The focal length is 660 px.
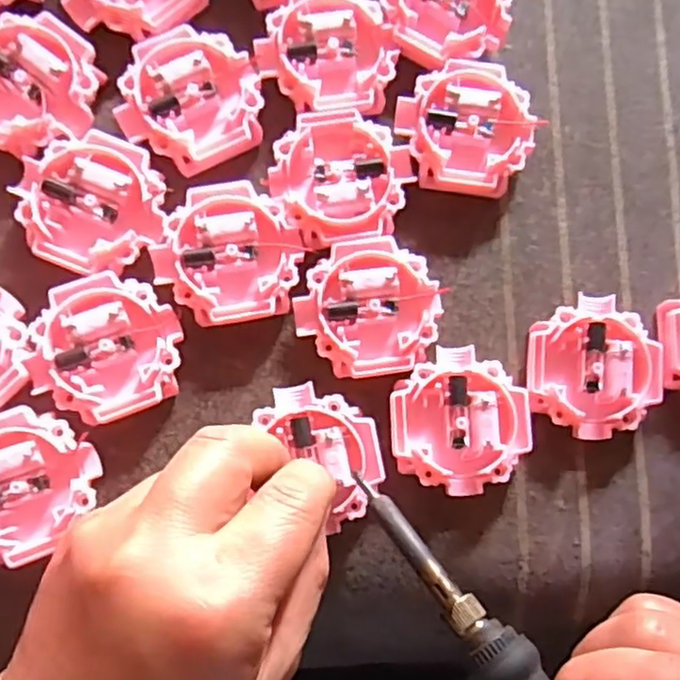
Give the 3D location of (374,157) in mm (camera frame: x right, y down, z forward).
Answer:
(14, -70, 270)

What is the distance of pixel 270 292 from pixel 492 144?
0.109m

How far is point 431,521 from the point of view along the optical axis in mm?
248

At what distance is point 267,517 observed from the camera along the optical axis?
0.597 ft

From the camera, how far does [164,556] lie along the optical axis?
6.50 inches

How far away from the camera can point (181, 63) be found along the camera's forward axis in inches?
10.77

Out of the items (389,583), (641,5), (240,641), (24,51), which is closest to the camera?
(240,641)

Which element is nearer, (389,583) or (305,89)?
(389,583)

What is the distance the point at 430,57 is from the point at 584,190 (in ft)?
0.273

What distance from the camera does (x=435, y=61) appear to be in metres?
0.281

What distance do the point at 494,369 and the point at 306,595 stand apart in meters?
0.109

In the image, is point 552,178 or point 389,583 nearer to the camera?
point 389,583

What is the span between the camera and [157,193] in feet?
0.861

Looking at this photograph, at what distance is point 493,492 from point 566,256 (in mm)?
103

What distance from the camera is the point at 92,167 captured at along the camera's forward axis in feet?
0.860

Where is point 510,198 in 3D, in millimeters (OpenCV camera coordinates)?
(72, -57, 282)

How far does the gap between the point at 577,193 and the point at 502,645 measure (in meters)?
0.188

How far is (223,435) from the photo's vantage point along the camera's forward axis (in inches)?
7.79

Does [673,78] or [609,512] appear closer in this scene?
[609,512]

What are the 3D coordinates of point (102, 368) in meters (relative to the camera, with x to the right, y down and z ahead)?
(-0.087, 0.012, 0.249)

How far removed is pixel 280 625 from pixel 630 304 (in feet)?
0.618

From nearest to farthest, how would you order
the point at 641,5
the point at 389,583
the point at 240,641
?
the point at 240,641, the point at 389,583, the point at 641,5

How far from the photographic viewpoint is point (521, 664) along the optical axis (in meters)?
0.185
